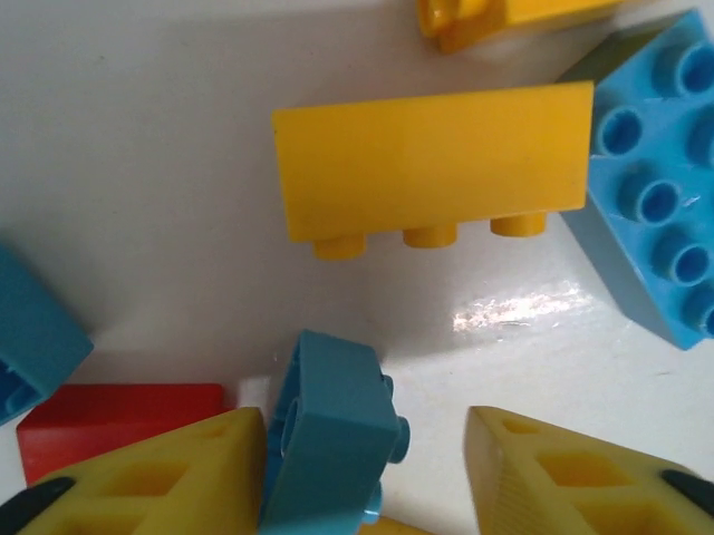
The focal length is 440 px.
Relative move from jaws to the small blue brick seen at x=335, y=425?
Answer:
0.5 cm to the left, 1.4 cm up and 1.2 cm back
